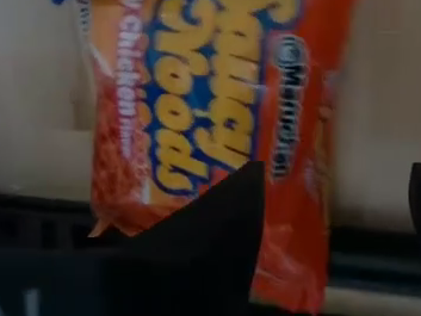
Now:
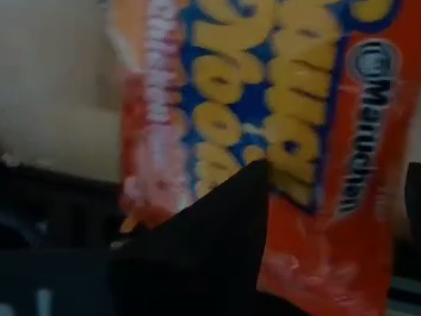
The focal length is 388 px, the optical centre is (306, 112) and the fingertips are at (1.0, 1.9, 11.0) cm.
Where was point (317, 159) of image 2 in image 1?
[251, 132]
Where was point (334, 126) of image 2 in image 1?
[262, 104]
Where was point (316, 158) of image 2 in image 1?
[250, 131]
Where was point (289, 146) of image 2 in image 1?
[229, 122]
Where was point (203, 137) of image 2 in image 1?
[162, 124]
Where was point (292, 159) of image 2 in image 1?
[232, 133]
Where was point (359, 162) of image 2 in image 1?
[284, 133]
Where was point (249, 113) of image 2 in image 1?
[197, 100]
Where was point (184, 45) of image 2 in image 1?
[147, 51]
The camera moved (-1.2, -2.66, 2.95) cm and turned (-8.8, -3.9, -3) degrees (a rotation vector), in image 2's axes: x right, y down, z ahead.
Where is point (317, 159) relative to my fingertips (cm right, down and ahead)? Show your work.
Match in image 1: (251, 132)
Lens distortion: small
Without the rotation = (251, 132) rotated by (8.8, 3.9, 3) degrees = (278, 70)
Shift in y = 70 - 159 = -89 px
Pixels from centre = 70 - 112 = -42 px
Depth = (focal length * move down - pixels from centre * move ahead) / shift = (388 * (-2.66) - (-42) * 2.95) / (-89) = (-1032.08 - (-123.9)) / (-89) = -908.18 / (-89) = 10.2 cm
Right of the camera = (x - centre x) * depth / focal length = (317 - 306) * 10.2 / 388 = 0.3 cm
Down from the camera = (y - centre y) * depth / focal length = (159 - 112) * 10.2 / 388 = 1.2 cm
From the fingertips = (right, down, depth) - fingertips = (0.3, 1.2, 10.2) - (1.0, 1.9, 11.0) = (-0.7, -0.7, -0.8) cm
Between the fingers? yes
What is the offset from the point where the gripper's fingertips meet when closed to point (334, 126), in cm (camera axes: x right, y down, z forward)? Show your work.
Match in image 1: (262, 104)
Lens distortion: small
Without the rotation = (262, 104) rotated by (8.8, 3.9, 3) degrees = (290, 42)
Shift in y = 42 - 126 = -84 px
Pixels from centre = 42 - 112 = -70 px
Depth = (focal length * move down - pixels from centre * move ahead) / shift = (388 * (-2.66) - (-70) * 2.95) / (-84) = (-1032.08 - (-206.5)) / (-84) = -825.58 / (-84) = 9.8 cm
Right of the camera = (x - centre x) * depth / focal length = (334 - 306) * 9.8 / 388 = 0.7 cm
Down from the camera = (y - centre y) * depth / focal length = (126 - 112) * 9.8 / 388 = 0.4 cm
From the fingertips = (right, down, depth) - fingertips = (0.7, 0.4, 9.8) - (1.0, 1.9, 11.0) = (-0.3, -1.5, -1.2) cm
Between the fingers? no
